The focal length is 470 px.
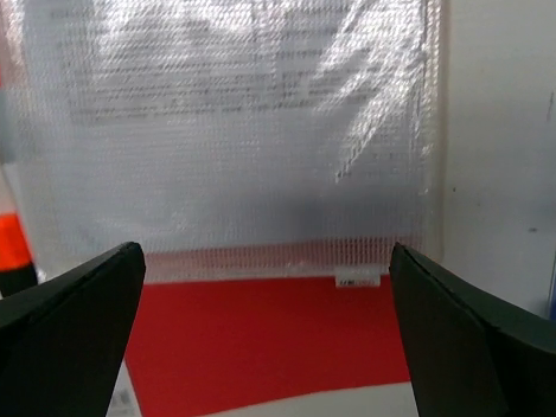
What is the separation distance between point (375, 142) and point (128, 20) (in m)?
0.146

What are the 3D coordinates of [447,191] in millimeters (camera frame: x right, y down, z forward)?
(96, -10, 261)

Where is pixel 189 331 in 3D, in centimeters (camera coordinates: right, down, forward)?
(-5.5, 7.6, 29.1)

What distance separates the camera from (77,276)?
0.111 metres

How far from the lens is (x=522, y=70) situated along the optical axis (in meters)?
0.239

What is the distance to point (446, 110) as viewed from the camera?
0.816 ft

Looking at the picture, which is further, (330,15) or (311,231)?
(311,231)

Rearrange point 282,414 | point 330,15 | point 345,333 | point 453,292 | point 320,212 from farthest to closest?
point 282,414 > point 345,333 > point 320,212 > point 330,15 > point 453,292

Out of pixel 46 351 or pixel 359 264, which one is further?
pixel 359 264

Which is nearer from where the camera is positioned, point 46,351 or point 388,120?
point 46,351

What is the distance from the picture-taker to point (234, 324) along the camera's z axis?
0.289m

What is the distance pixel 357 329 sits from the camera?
0.946 ft

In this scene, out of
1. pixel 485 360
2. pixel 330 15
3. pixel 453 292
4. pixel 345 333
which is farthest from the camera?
pixel 345 333

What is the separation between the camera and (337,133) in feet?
0.848

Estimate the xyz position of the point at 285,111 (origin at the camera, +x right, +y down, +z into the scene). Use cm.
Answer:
(0.4, -5.4, 25.8)

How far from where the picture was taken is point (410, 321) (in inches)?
5.04

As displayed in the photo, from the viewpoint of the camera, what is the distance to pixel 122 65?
0.250m

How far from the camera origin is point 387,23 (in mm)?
239

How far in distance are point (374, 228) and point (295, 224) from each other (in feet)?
0.149

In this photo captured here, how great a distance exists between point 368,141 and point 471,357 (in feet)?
0.601

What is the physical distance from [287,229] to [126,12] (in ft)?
0.477

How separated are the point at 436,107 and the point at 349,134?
0.049 metres

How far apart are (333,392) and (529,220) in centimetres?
16.4
